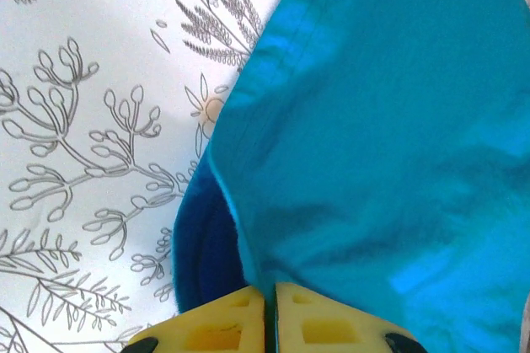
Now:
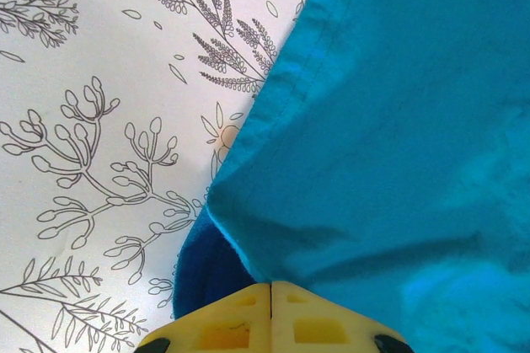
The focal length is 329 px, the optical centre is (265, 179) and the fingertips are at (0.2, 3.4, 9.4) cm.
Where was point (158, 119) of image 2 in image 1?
[140, 87]
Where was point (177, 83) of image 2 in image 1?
[159, 51]
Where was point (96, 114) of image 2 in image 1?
[73, 79]
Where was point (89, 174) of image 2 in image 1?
[66, 143]
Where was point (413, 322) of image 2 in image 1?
[402, 308]
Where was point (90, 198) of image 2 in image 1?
[67, 168]
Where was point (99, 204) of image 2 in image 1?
[77, 174]
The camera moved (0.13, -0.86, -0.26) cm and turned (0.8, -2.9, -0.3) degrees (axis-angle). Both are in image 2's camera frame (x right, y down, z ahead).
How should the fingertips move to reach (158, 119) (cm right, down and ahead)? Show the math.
Same point in image 1: (140, 87)
Lens distortion: small
With the camera's turn undone = (140, 87) rotated by (-0.8, 2.9, 0.3) degrees = (160, 93)
Shift in y = 93 − 119 = -26 px
Pixels from centre = 93 − 179 = -86 px
Depth = (focal length × move down − pixels from centre × move ahead) / shift = (329 × (-0.86) − (-86) × (-0.26)) / (-26) = (-282.94 − 22.36) / (-26) = -305.3 / (-26) = 11.7 cm
Right of the camera = (x − centre x) × depth / focal length = (158 − 265) × 11.7 / 329 = -3.8 cm
Down from the camera = (y − centre y) × depth / focal length = (119 − 179) × 11.7 / 329 = -2.1 cm
From the fingertips = (right, down, depth) − fingertips = (-3.8, -2.1, 11.7) − (0.2, 3.4, 9.4) = (-4.0, -5.5, 2.3) cm
Would closing now pinch that exact spot? no
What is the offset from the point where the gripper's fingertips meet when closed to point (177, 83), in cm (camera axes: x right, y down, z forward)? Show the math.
Same point in image 1: (159, 51)
Lens distortion: small
With the camera's turn undone = (159, 51) rotated by (-0.8, 2.9, 0.3) degrees = (178, 58)
Shift in y = 58 − 83 = -25 px
Pixels from centre = 58 − 179 = -121 px
Depth = (focal length × move down − pixels from centre × move ahead) / shift = (329 × (-0.86) − (-121) × (-0.26)) / (-25) = (-282.94 − 31.46) / (-25) = -314.4 / (-25) = 12.6 cm
Right of the camera = (x − centre x) × depth / focal length = (177 − 265) × 12.6 / 329 = -3.4 cm
Down from the camera = (y − centre y) × depth / focal length = (83 − 179) × 12.6 / 329 = -3.7 cm
From the fingertips = (right, down, depth) − fingertips = (-3.4, -3.7, 12.6) − (0.2, 3.4, 9.4) = (-3.6, -7.1, 3.2) cm
Would closing now pinch that exact spot? no
